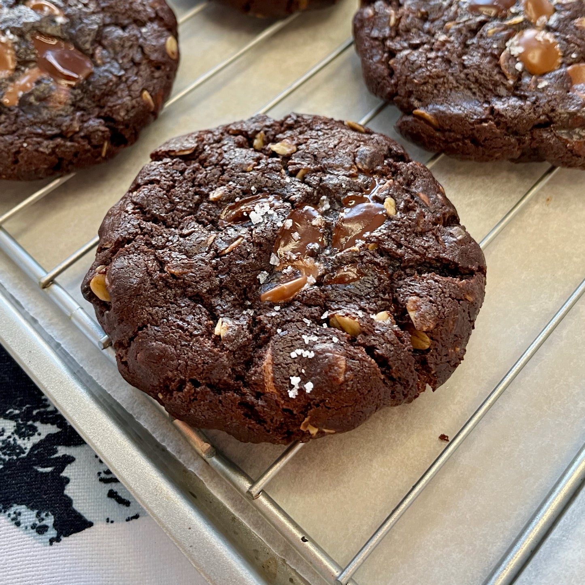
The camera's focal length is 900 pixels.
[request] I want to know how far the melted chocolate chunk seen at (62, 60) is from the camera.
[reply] ~24.5 cm.
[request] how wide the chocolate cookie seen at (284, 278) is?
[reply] ~9.4 cm.
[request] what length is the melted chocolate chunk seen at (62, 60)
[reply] ~1.8 cm.
